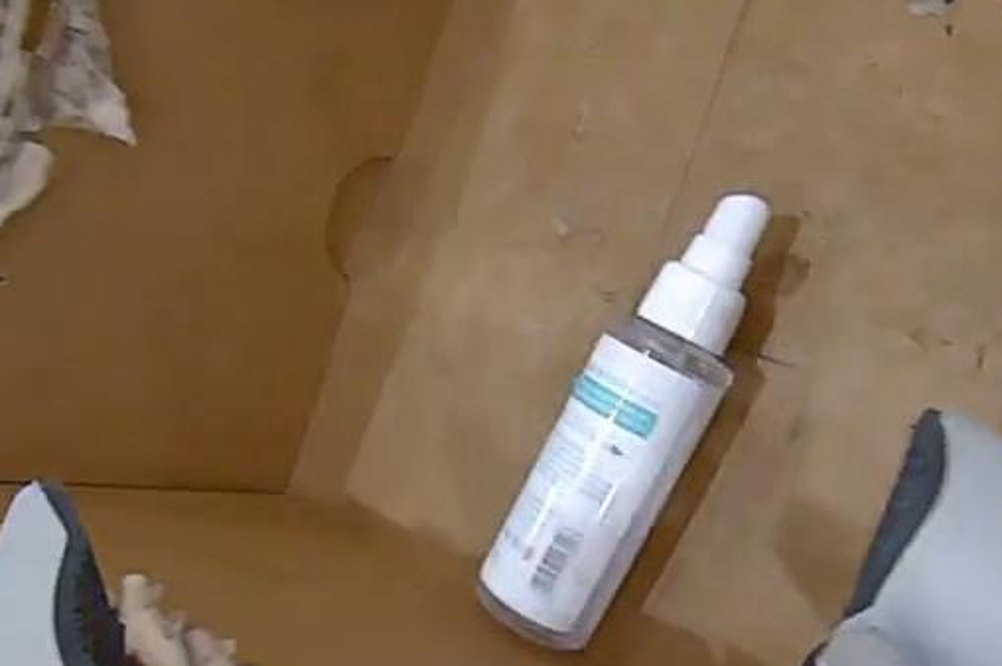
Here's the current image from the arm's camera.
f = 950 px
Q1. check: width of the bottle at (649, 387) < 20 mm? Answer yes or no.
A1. No

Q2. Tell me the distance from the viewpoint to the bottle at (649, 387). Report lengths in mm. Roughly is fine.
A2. 262 mm

